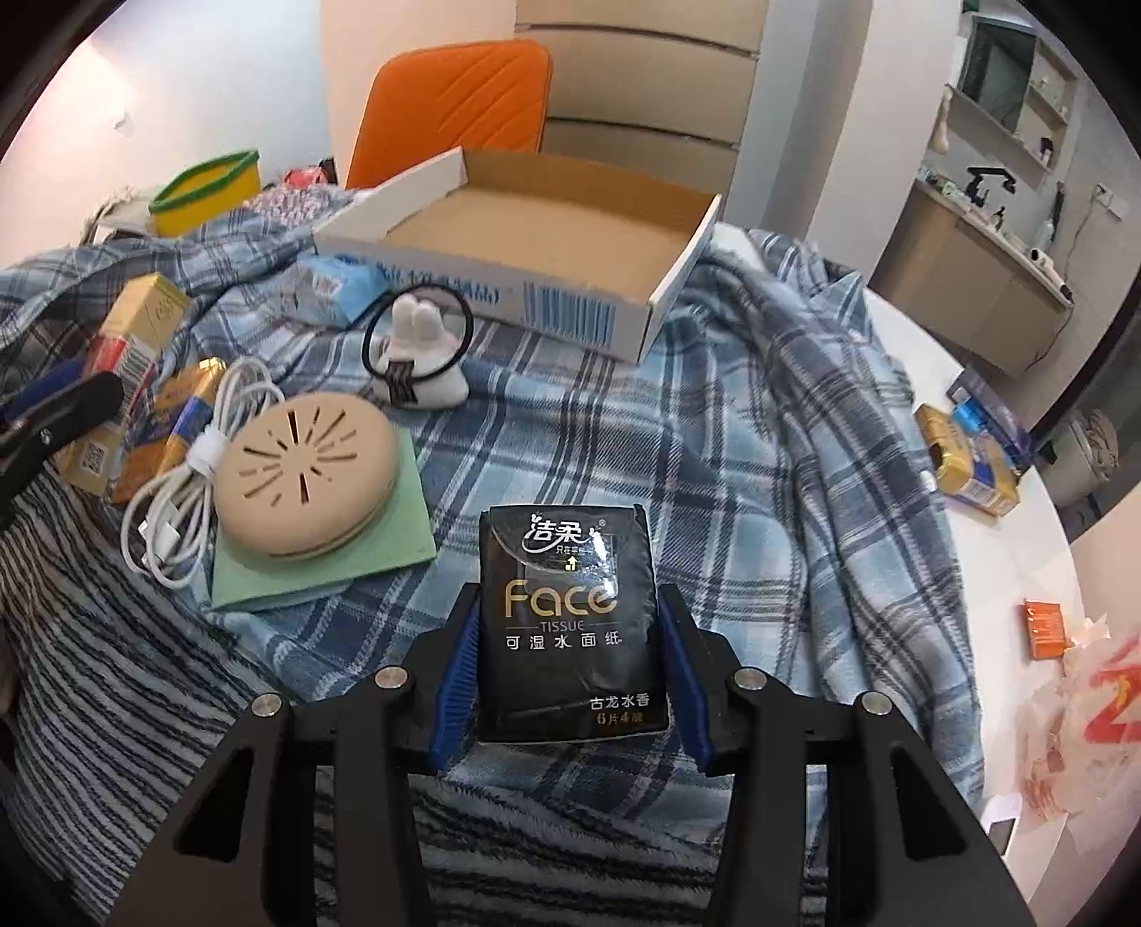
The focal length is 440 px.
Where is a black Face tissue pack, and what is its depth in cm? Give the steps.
Position in the image: (568, 610)
Opposite edges: (481, 624), (656, 624)
Apparent size = 656 - 481 = 175 px
Real size ≈ 4.3 cm
Depth = focal length · real size / apparent size = 440 · 4.3 / 175 = 10.8 cm
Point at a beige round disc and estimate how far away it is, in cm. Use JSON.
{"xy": [303, 478], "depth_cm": 14.1}
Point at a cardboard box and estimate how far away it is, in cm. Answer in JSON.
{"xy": [584, 252], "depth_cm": 27.4}
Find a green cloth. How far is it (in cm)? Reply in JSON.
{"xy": [398, 539], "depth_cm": 14.8}
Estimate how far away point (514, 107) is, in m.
0.417
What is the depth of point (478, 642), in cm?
9.9
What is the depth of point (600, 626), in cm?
10.1
